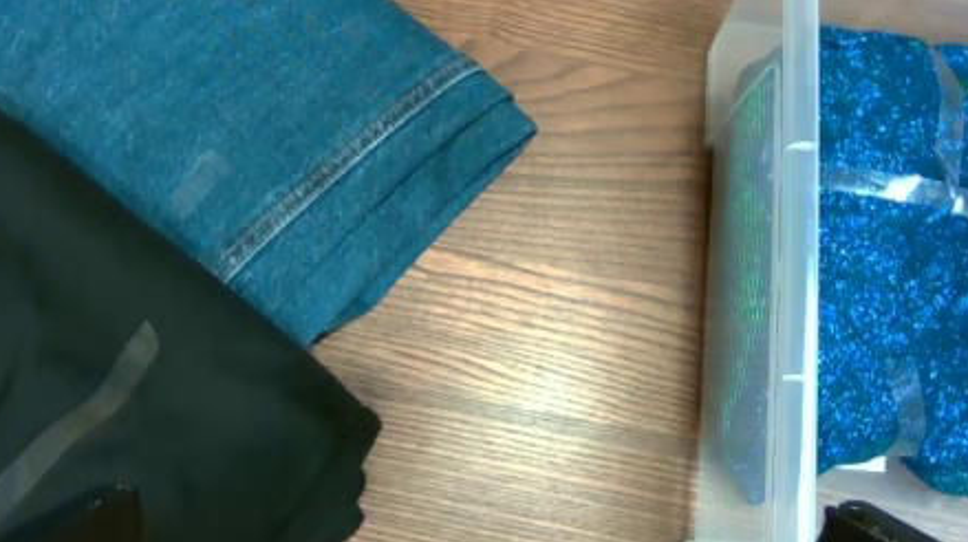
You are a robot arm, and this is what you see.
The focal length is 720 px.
Would the centre of the photo get closer to the black cloth at (5, 300) if the black cloth at (5, 300) were nudged slightly leftward?
=> No
Sliding the black cloth at (5, 300) straight sideways out of the frame, which way is the longer trip, right or left?
=> Right
